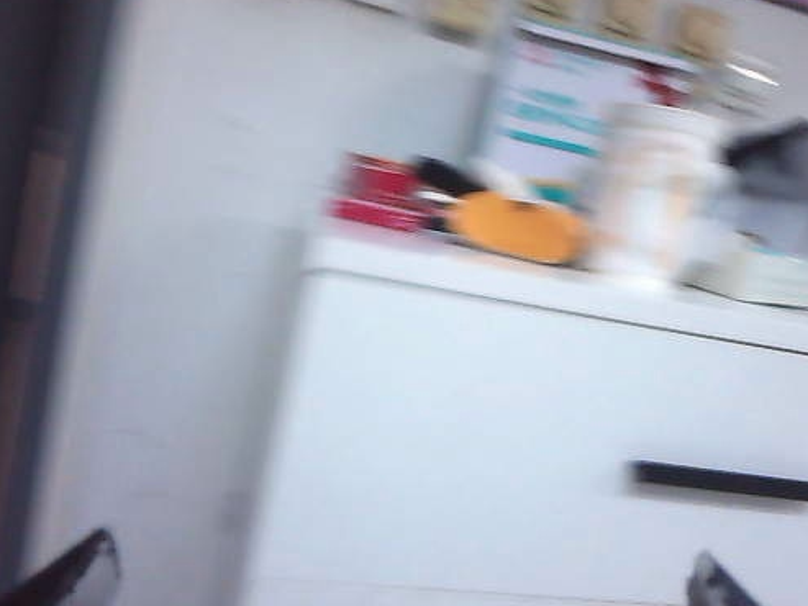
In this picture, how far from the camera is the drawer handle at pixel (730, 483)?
Looking through the camera, the drawer handle at pixel (730, 483) is about 49.1 centimetres away.
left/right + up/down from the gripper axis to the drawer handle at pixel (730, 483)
The sideways and vertical offset from the gripper's axis to the drawer handle at pixel (730, 483) is 17.6 centimetres to the right and 28.4 centimetres down.
